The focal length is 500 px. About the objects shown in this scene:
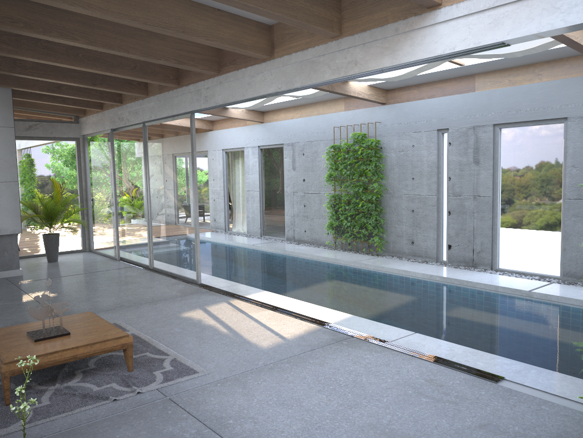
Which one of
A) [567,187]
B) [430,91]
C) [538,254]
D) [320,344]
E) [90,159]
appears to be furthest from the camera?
[90,159]

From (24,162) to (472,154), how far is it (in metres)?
9.33

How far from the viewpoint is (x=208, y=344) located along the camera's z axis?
529cm

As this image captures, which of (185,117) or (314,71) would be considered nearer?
(314,71)

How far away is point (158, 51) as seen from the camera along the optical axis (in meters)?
6.36

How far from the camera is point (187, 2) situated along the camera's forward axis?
530cm

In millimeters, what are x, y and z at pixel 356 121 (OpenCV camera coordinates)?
(1385, -2081, 10824)

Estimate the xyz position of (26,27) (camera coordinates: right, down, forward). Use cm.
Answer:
(-284, -204, 540)

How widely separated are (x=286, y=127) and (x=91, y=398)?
31.1 ft

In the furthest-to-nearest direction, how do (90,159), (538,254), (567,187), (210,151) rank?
(210,151) > (90,159) > (538,254) > (567,187)

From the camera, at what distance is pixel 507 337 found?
5462 mm

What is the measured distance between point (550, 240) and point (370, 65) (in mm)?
4863

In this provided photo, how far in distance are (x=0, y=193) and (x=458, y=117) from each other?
27.0 feet

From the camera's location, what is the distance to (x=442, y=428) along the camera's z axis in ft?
11.4

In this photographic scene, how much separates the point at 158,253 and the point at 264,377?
17.8ft

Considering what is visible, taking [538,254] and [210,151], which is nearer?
[538,254]

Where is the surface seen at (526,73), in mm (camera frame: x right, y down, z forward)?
(3750, -2314, 8062)

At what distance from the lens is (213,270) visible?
31.6 feet

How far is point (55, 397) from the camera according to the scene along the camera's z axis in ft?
13.4

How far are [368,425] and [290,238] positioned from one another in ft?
30.9

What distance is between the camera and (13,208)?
29.9 feet

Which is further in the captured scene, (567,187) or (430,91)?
(430,91)

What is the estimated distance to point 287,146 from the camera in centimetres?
1266
